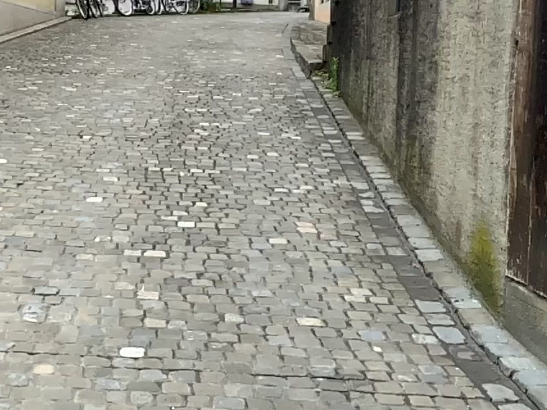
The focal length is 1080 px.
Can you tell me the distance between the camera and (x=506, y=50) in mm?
4478

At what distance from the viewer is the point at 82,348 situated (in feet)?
13.1

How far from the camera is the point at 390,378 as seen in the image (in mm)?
4047

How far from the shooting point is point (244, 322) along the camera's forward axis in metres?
4.44

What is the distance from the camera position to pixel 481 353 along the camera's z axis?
174 inches

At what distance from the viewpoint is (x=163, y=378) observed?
3.81 metres

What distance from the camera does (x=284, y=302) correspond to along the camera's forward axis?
473 centimetres

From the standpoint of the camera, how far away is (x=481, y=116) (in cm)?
484
